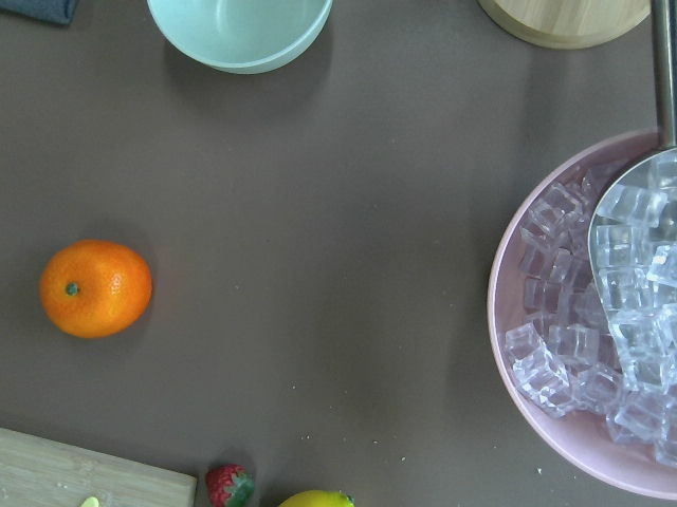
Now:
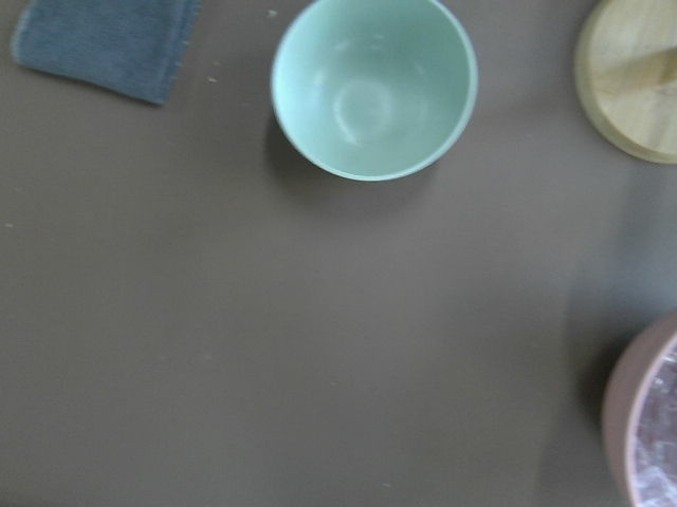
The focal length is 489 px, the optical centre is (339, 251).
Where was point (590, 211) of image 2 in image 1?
[489, 103]
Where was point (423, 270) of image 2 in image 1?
[321, 171]
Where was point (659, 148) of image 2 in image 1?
[552, 30]
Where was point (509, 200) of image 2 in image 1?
[405, 96]
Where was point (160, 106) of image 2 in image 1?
[67, 26]
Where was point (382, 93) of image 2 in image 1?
out of view
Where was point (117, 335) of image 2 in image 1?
[33, 246]
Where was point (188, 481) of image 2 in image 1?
[100, 385]
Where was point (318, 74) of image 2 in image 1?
out of view
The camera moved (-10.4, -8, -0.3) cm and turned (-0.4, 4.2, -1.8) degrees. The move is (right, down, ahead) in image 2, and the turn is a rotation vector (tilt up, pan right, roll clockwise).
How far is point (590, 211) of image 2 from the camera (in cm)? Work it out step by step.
In image 1: (489, 103)
Lens distortion: small
Corrected for the turn = (489, 103) rotated by (0.4, -4.2, 1.8) degrees = (455, 106)
Parallax in x = 455 − 590 = -135 px
Pixels from centre = 455 − 339 = 116 px
Depth = (focal length × move right − pixels from centre × move ahead) / parallax = (489 × (-10.4) − 116 × (-0.3)) / (-135) = (-5085.6 − (-34.8)) / (-135) = -5050.8 / (-135) = 37.4 cm
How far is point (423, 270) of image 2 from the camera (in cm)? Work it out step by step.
In image 1: (321, 171)
Lens distortion: small
Corrected for the turn = (321, 171) rotated by (0.4, -4.2, 1.8) degrees = (288, 166)
Parallax in x = 288 − 423 = -135 px
Pixels from centre = 288 − 339 = -51 px
Depth = (focal length × move right − pixels from centre × move ahead) / parallax = (489 × (-10.4) − (-51) × (-0.3)) / (-135) = (-5085.6 − 15.3) / (-135) = -5100.9 / (-135) = 37.8 cm
